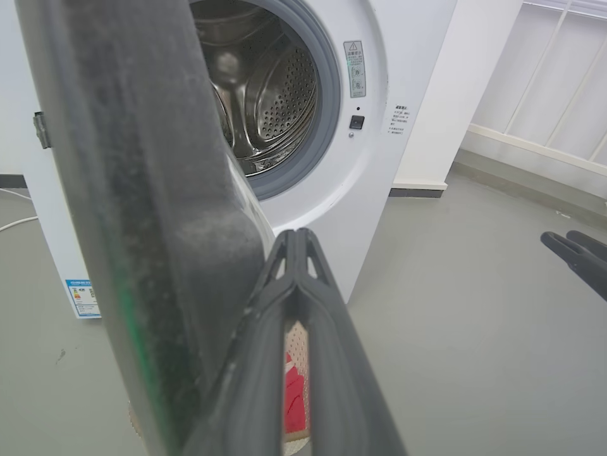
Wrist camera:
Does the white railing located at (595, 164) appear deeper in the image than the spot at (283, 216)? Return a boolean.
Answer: True
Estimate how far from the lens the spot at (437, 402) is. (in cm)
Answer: 64.8
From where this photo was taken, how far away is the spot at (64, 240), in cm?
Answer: 51.9
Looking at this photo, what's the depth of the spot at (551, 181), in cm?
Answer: 159.2
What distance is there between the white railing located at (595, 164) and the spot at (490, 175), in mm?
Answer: 464
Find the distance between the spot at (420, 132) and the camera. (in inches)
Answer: 46.8
